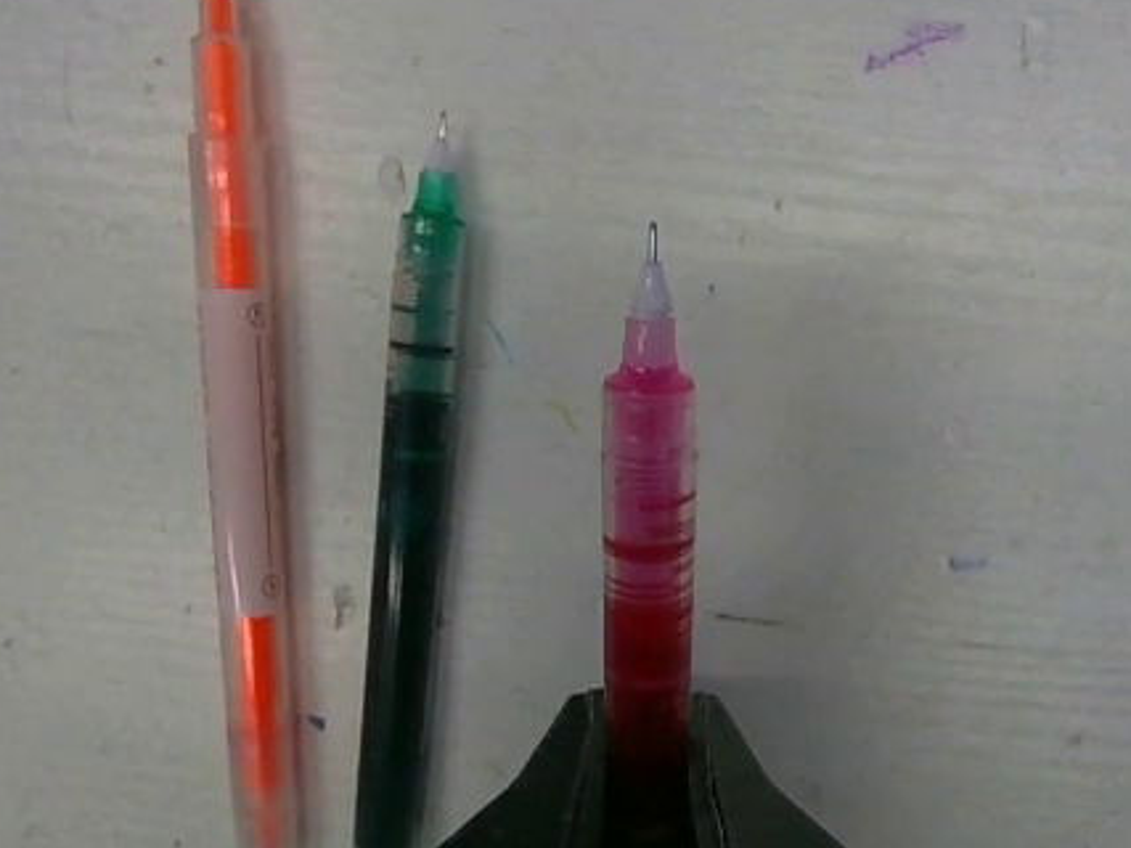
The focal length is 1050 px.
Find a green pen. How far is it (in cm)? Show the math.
Position in the image: (417, 565)
Edges: (379, 497), (450, 502)
Apparent span = sqrt((450 - 379)^2 + (502 - 497)^2) = 71 px
True span ≈ 1.0 cm
Distance from the camera = focal length * true span / apparent span = 1050 * 1.0 / 71 = 14.8 cm
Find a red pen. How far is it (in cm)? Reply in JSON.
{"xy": [647, 486], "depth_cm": 10.5}
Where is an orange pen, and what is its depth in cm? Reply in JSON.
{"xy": [239, 462], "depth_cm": 15.4}
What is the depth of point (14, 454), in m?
0.163
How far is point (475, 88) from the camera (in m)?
0.146
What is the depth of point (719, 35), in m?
0.141
